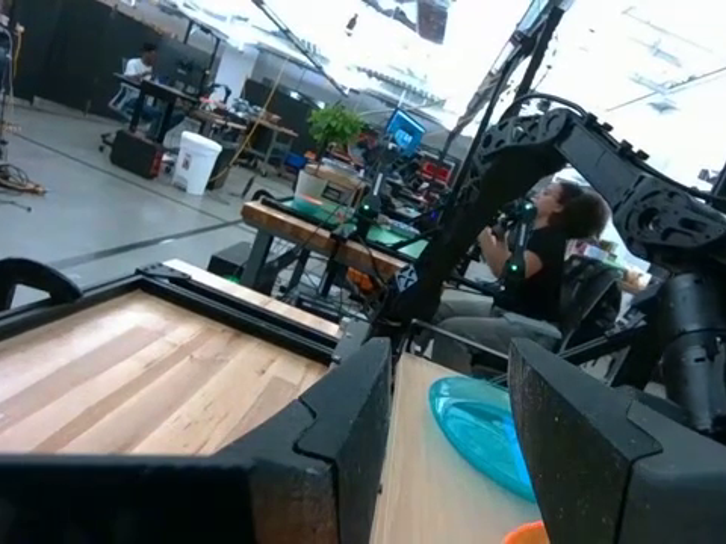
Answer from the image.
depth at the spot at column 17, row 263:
61 cm.
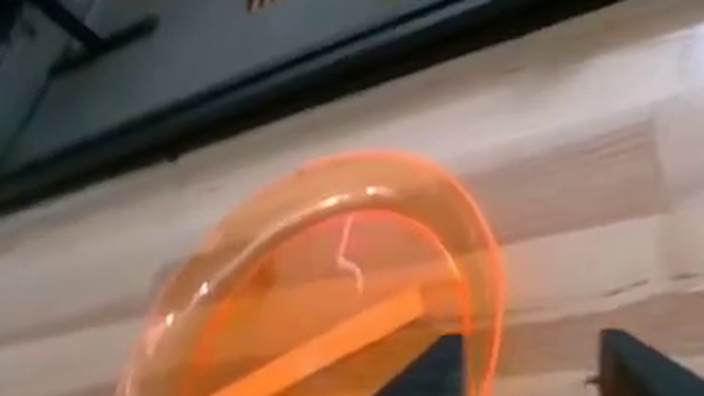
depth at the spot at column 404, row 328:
21 cm.
